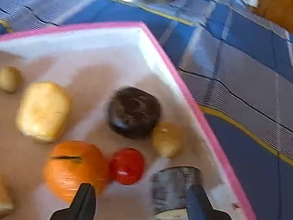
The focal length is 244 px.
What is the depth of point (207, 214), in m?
0.092
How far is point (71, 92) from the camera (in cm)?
21.2
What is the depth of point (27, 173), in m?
0.160
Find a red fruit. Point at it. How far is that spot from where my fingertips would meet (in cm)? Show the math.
Where the fingertips would meet: at (140, 188), depth ~ 13.1 cm
Red fruit: at (127, 165), depth ~ 15.6 cm
Ahead = object depth - fingertip depth = 15.6 - 13.1 = 2.5 cm
Right of the fingertips ~ -0.8 cm
Down from the fingertips ~ -0.9 cm
Straight-line distance = sqrt(ahead**2 + right**2 + down**2) = sqrt(2.5**2 + (-0.8)**2 + (-0.9)**2) = 2.8 cm
